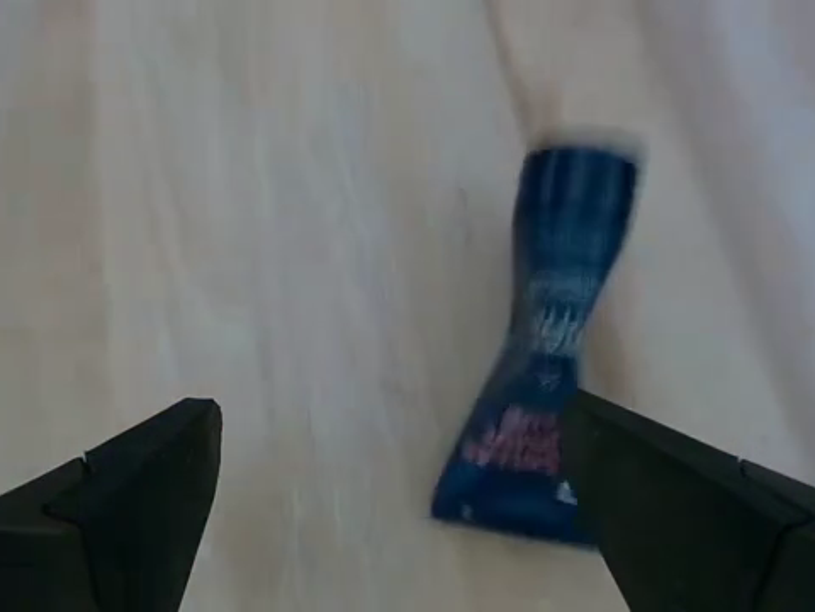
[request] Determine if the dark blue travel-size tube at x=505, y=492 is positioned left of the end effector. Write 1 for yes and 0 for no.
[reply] 0
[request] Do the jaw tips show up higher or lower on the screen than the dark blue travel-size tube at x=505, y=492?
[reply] Higher.
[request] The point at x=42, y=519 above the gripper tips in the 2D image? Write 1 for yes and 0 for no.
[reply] 0.
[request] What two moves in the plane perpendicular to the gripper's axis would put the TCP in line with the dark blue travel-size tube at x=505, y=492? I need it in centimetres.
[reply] 3.3cm right, then 3.6cm down.
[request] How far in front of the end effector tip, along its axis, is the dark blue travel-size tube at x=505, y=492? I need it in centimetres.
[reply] 2.0cm.
